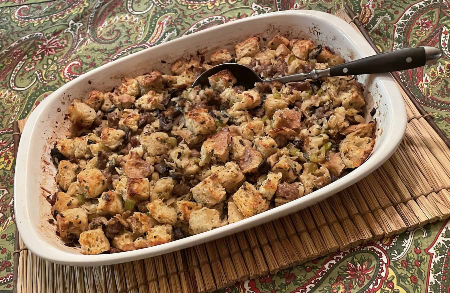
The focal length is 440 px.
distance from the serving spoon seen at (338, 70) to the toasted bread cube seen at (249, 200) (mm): 154
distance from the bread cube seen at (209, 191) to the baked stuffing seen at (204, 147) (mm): 49
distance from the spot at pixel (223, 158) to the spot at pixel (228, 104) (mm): 72
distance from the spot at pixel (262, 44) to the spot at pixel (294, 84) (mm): 73
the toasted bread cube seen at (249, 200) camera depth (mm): 371
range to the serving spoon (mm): 419
